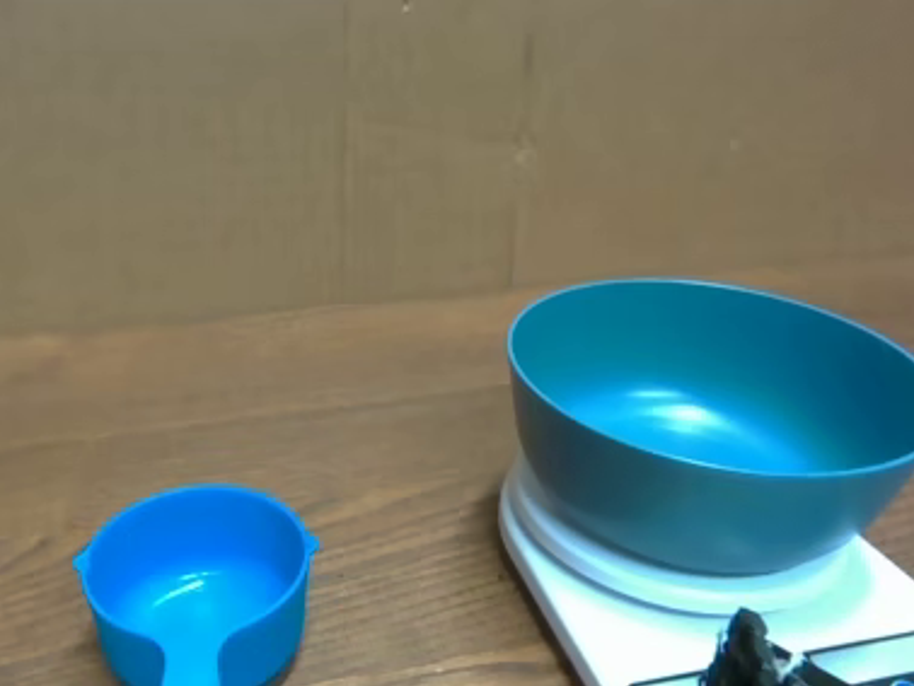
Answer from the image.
Poking the bowl at (733, 423) so it moves toward the image's vertical centre line: left or right side?
A. right B. left
=> A
Is a leftward sweep from the image centre the one that risks meeting the white scale at (637, 612)?
A. no B. yes
=> A
